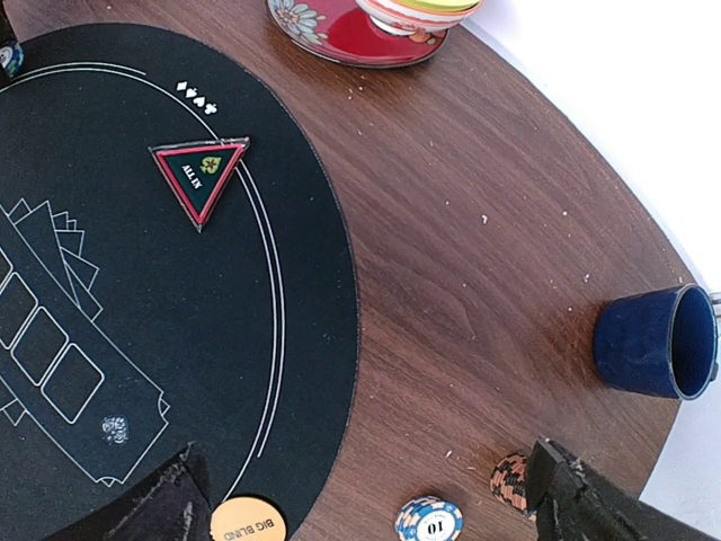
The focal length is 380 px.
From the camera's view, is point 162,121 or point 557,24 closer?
point 162,121

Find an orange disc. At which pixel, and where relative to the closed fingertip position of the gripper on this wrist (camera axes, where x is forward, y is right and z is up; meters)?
[246,522], offset (0.104, -0.077, -0.106)

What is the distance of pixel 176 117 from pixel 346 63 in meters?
0.131

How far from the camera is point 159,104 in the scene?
230 millimetres

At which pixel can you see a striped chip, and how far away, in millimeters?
(509, 479), 226 millimeters

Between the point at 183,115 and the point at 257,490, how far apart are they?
0.838 feet

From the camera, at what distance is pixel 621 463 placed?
27.5 cm

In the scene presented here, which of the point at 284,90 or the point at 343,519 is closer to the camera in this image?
the point at 343,519

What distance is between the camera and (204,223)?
22.6 cm

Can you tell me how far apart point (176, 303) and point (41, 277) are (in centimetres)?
10.5

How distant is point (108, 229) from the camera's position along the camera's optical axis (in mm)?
210

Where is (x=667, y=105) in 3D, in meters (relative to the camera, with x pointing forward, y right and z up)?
(0.253, 0.277, 0.149)

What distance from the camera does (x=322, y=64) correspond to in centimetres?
26.6

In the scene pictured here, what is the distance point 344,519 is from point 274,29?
1.205ft

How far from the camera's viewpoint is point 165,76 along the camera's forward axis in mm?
234

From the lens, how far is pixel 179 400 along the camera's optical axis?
205 mm

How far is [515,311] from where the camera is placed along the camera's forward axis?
26.9cm

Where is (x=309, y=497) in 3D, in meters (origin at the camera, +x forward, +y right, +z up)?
(0.212, -0.036, -0.146)
